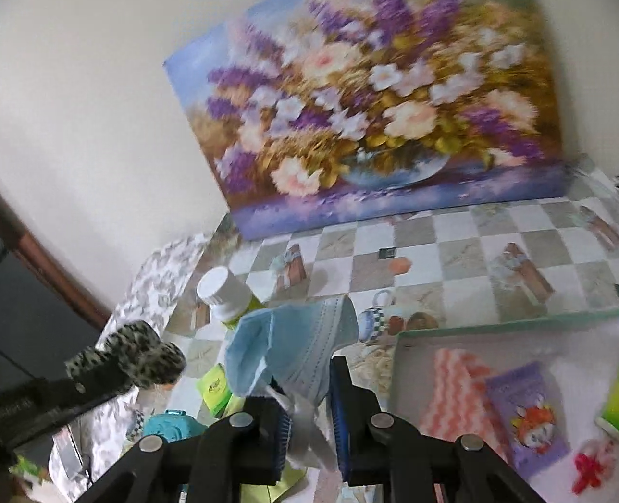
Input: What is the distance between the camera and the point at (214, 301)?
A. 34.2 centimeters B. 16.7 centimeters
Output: A
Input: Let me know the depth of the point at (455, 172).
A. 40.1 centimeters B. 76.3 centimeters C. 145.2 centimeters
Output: A
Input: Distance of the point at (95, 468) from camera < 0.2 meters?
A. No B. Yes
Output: A
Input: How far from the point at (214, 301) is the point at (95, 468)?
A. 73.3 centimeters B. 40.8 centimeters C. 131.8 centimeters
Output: B
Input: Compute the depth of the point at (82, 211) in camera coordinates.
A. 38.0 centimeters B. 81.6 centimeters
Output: B
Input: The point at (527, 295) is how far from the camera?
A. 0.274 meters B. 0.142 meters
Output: A
